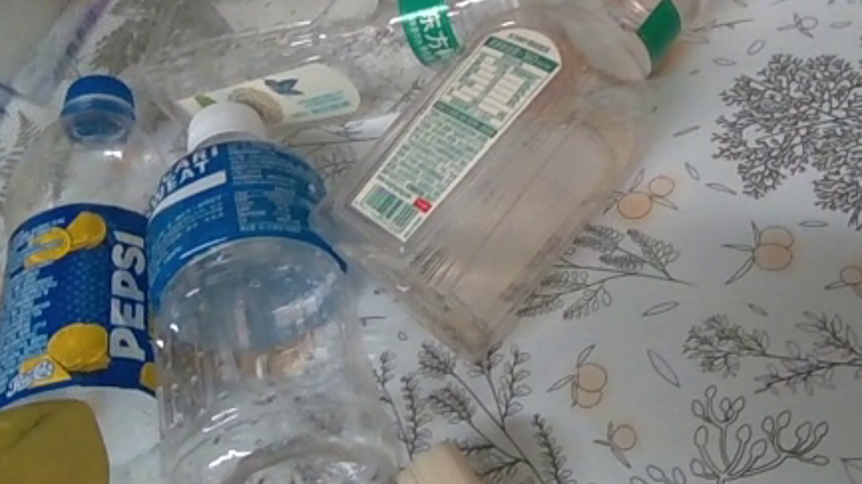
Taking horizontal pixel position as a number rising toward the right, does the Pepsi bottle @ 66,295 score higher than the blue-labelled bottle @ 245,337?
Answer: No.
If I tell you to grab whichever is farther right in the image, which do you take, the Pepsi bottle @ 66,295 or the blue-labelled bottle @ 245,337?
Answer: The blue-labelled bottle.
